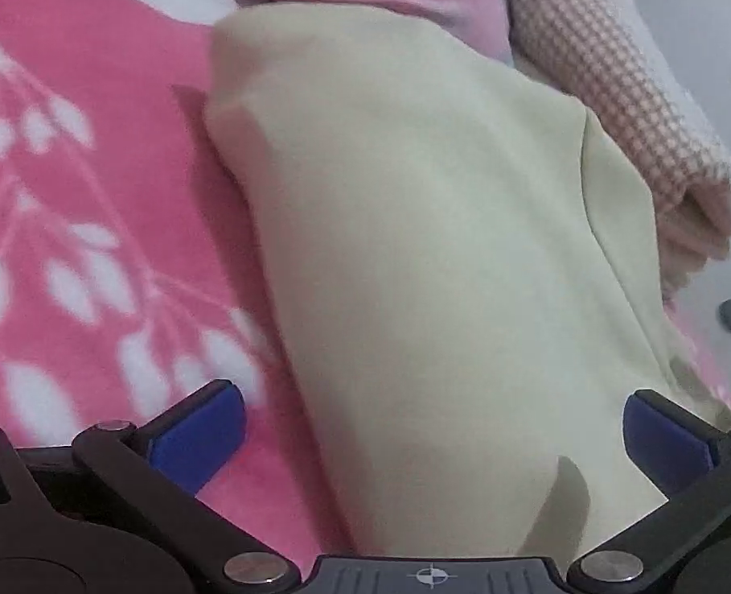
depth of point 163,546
Roughly 7.3 centimetres
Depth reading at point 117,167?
Roughly 17.3 centimetres
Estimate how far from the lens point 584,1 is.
Roughly 47.1 centimetres
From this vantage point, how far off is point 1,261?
Roughly 12.5 centimetres
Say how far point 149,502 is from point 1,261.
Roughly 8.2 centimetres
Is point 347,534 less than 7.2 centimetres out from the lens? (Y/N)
N
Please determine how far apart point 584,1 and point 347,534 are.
Roughly 50.1 centimetres
